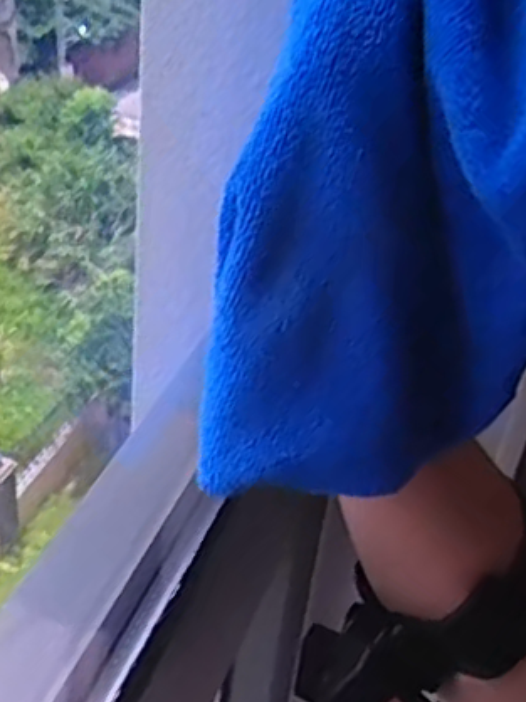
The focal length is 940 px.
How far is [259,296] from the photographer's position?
0.728 feet

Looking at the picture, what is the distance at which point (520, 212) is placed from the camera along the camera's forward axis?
210 mm

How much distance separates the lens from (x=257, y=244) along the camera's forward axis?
21.8cm

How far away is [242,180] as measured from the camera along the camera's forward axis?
21.8cm

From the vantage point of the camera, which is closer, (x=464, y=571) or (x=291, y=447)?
(x=291, y=447)

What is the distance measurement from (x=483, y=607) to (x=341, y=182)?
0.20m

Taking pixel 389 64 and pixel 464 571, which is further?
pixel 464 571

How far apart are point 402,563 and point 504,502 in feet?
0.15

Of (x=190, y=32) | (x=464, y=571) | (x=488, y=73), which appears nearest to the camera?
(x=488, y=73)

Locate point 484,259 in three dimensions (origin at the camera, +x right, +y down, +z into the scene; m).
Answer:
(0.054, -0.022, 0.233)

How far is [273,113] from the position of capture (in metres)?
0.22

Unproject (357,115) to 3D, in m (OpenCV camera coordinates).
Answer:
(0.021, -0.052, 0.212)

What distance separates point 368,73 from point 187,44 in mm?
293

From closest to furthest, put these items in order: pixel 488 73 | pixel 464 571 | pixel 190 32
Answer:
pixel 488 73, pixel 464 571, pixel 190 32

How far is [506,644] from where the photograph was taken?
0.35m

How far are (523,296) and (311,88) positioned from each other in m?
0.07

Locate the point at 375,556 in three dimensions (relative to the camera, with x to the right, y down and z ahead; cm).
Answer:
(4.2, 7.6, 34.7)

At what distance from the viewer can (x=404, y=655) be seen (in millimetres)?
352

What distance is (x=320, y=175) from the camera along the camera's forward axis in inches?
8.42

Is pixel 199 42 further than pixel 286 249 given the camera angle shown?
Yes

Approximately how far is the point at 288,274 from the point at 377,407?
41mm

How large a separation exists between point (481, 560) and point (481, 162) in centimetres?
17.9

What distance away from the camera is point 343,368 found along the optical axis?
229mm
